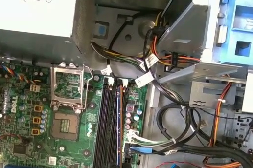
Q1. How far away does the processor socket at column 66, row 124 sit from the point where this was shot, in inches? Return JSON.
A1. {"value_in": 11.9}

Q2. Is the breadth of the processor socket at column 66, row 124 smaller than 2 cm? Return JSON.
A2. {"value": false}

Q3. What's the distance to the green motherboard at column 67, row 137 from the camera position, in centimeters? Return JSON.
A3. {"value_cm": 30.2}

